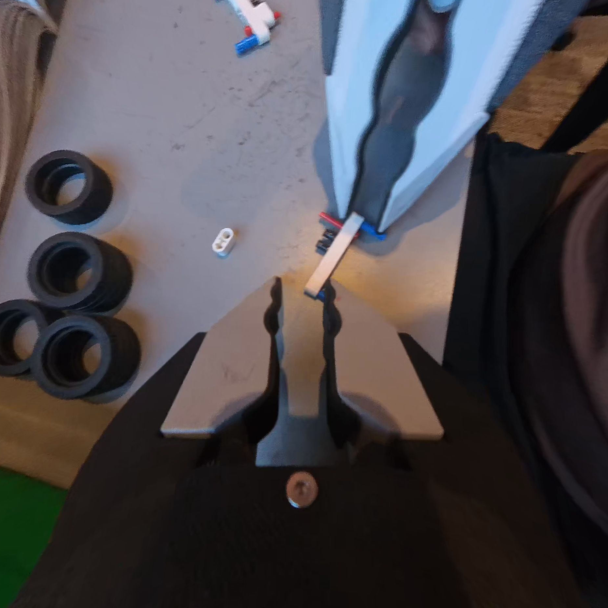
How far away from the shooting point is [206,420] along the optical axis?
6.6 cm

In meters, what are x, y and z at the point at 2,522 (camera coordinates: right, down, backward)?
(-0.129, 0.094, -0.112)

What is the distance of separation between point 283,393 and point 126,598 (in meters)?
0.111

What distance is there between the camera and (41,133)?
0.177m

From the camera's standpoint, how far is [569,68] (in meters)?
0.907

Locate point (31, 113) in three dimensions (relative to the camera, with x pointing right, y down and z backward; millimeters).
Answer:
(-183, -127, -179)

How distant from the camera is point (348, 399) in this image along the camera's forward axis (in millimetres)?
71

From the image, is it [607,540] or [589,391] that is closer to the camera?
[589,391]

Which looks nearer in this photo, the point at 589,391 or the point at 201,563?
the point at 201,563

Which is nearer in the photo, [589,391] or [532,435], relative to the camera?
[589,391]

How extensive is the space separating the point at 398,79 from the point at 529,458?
0.302 m

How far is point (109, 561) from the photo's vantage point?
0.135 ft

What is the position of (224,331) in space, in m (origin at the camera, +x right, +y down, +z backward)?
(-0.028, 0.010, -0.095)

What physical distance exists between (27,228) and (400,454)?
23.9 cm

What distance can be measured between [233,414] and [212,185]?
0.150 metres

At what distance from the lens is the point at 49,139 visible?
17.6 centimetres

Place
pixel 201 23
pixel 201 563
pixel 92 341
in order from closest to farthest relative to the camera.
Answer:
1. pixel 201 563
2. pixel 92 341
3. pixel 201 23

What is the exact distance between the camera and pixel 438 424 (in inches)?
2.55

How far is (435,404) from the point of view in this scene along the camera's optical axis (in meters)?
0.069

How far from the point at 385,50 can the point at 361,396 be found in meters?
0.134

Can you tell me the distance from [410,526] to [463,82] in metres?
0.143

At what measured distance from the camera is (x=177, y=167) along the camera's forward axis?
0.170 meters

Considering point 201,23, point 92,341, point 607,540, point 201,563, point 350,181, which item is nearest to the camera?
point 201,563
